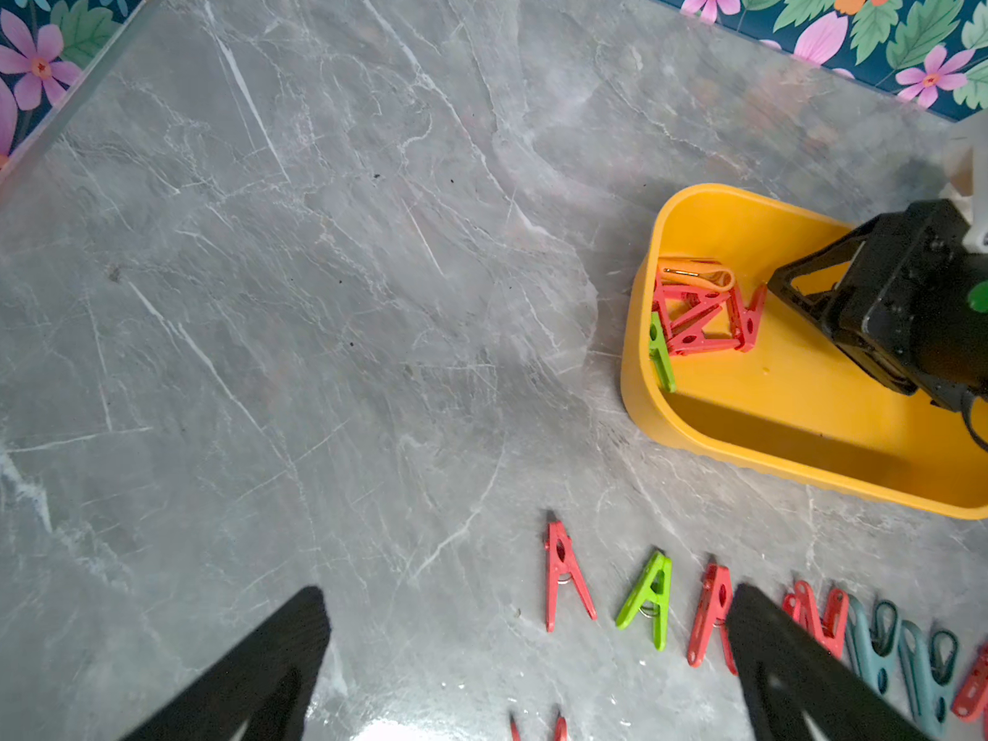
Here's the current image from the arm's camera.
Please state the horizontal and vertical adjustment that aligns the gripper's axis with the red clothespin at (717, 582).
right by 11cm, then down by 13cm

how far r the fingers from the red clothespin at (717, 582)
around 21cm

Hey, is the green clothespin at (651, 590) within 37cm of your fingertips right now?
yes

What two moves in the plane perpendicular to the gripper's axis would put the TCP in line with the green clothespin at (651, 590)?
right by 7cm, then down by 13cm

